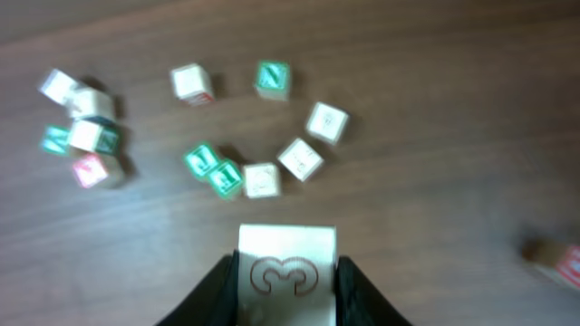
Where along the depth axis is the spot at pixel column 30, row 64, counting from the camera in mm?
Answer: About 361 mm from the camera.
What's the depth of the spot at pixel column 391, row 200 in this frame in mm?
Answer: I'd estimate 303 mm.
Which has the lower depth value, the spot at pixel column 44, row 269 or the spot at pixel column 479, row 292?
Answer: Should be the spot at pixel column 479, row 292.
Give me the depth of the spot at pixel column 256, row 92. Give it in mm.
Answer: Somewhere near 330 mm.
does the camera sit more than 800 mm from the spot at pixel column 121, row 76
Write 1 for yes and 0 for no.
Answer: 0
